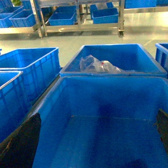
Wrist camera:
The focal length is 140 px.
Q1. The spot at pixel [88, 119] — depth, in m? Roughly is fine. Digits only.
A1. 0.50

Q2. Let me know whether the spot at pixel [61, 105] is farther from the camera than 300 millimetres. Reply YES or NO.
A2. YES.

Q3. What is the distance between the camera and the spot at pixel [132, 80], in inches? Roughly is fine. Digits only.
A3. 17

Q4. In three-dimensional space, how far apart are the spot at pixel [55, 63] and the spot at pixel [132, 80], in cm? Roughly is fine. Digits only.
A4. 56

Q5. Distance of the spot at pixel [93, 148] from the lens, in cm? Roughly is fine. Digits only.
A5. 40

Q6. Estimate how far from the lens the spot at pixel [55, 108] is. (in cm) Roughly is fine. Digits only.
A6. 38

